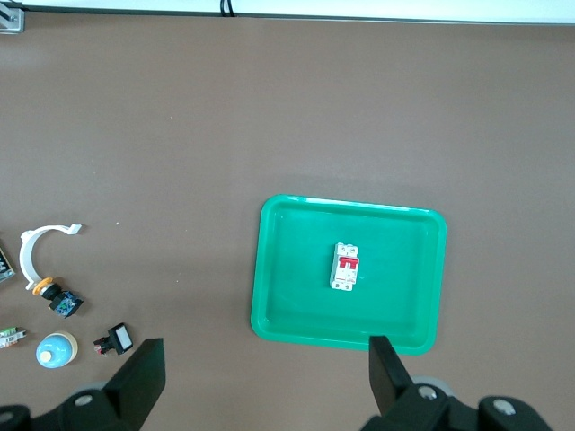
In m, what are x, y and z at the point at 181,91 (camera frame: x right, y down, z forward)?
(-0.203, -0.237, 0.653)

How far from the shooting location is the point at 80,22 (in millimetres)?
656

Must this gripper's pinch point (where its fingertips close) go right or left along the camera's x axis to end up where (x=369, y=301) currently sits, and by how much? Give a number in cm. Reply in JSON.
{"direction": "right", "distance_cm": 16.0}

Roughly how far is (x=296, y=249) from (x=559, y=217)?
48.8 centimetres

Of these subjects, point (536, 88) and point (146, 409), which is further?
point (536, 88)

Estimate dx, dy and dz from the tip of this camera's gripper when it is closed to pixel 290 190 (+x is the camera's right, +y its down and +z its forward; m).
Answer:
(0.013, -0.108, 0.486)

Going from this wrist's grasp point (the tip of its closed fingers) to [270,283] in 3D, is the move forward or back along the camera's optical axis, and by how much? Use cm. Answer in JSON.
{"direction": "forward", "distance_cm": 48.9}

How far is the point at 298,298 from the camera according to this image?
0.65 m

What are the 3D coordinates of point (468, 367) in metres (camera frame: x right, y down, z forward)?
(0.334, 0.282, 0.643)

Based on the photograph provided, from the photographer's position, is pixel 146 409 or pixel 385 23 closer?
pixel 146 409

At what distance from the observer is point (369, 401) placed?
649mm

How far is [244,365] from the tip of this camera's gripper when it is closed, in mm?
543

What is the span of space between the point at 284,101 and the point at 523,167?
45.9 cm

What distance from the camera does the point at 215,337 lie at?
2.151ft

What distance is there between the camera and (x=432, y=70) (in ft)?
2.10

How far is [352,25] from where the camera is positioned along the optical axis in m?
0.64

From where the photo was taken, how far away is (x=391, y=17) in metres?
0.64

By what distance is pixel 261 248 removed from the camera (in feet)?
2.05

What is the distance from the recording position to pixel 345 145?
0.65 m

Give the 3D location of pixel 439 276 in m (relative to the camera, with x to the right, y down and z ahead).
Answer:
(0.268, 0.106, 0.617)

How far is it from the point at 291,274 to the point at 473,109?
0.45m

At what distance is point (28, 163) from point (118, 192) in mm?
185

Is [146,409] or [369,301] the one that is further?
[369,301]

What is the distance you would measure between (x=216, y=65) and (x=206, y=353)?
545 mm

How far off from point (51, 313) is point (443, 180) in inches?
30.93
